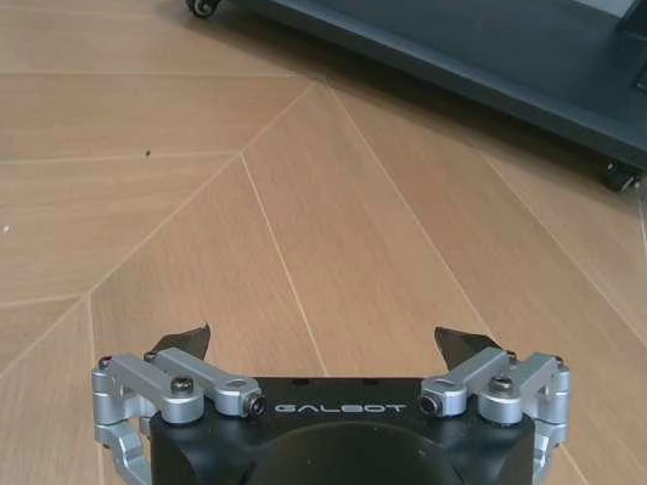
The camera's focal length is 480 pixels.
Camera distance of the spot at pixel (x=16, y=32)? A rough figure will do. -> 49 centimetres
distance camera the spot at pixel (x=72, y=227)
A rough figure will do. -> 34 centimetres
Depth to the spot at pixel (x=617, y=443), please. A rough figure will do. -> 34 centimetres
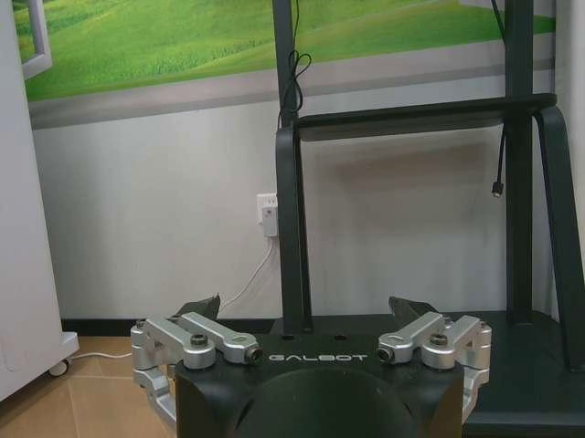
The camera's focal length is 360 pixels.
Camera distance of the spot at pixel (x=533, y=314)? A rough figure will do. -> 89 centimetres
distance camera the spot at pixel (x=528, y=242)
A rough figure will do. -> 82 centimetres
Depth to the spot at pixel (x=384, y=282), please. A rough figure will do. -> 100 centimetres
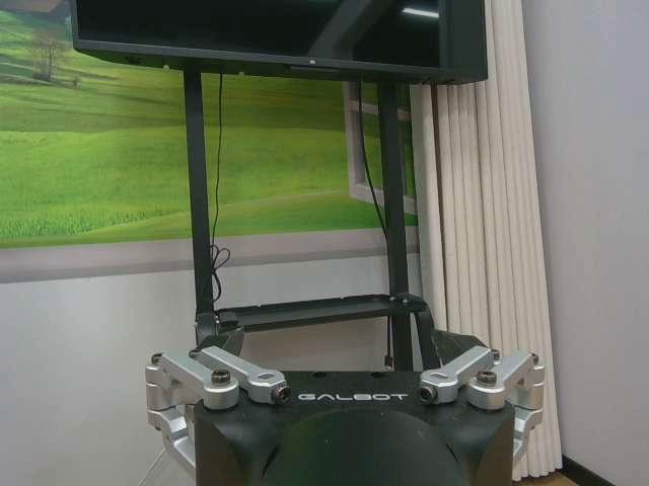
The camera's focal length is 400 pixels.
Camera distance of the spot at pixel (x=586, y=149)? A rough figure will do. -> 105 centimetres
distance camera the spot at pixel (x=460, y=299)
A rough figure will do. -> 110 centimetres
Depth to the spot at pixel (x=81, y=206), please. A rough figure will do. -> 100 centimetres
